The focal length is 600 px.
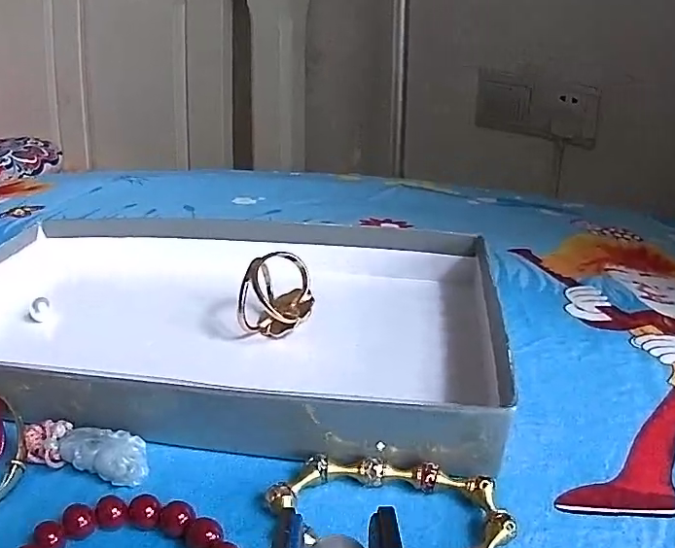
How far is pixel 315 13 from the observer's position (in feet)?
2.89

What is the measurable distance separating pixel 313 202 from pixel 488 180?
0.45m

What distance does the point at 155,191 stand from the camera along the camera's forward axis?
53.7 cm

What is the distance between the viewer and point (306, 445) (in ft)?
0.67

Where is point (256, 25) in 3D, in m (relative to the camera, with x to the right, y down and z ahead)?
(-0.119, -0.380, 0.851)

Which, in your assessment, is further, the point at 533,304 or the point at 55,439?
the point at 533,304

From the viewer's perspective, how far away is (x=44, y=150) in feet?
2.89

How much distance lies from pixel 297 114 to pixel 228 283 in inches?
24.62

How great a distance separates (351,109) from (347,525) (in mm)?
809

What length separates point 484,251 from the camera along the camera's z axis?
0.32m

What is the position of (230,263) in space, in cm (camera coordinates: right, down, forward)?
(-6.4, -0.7, 35.9)

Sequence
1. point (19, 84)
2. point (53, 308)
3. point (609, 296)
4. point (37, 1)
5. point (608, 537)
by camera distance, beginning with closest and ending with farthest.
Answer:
point (608, 537) < point (53, 308) < point (609, 296) < point (37, 1) < point (19, 84)

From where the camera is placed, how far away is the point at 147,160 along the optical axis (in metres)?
1.04

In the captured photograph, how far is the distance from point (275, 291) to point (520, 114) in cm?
61.9

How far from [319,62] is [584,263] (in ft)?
2.07

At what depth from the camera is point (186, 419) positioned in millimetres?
207

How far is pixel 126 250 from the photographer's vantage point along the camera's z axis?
36.9cm

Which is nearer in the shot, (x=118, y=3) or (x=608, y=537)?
(x=608, y=537)

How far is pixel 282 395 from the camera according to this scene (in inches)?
7.71

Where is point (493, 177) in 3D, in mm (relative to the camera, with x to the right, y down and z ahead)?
(230, -149, 868)

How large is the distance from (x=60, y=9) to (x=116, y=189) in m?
0.71

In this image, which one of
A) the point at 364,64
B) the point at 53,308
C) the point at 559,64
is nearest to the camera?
the point at 53,308
